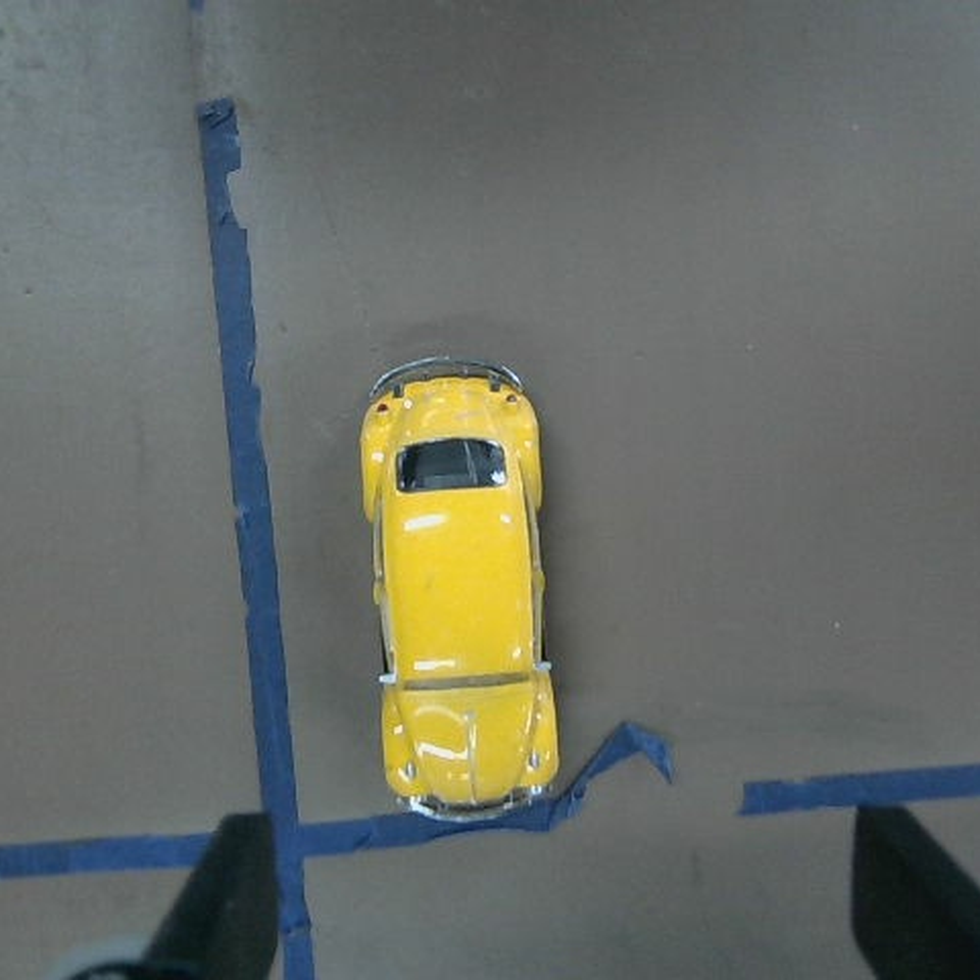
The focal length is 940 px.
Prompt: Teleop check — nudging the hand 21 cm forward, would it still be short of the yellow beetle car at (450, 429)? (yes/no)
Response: No.

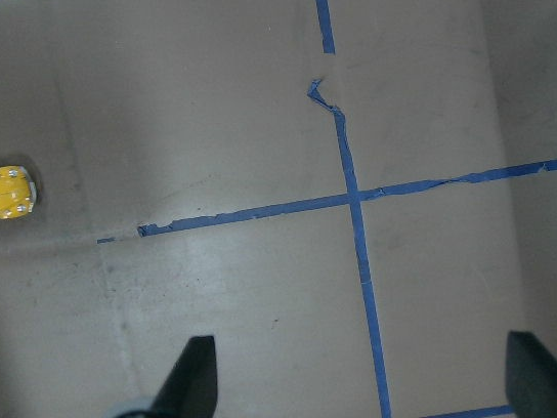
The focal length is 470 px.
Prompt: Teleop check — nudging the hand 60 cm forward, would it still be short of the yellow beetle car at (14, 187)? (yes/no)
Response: No.

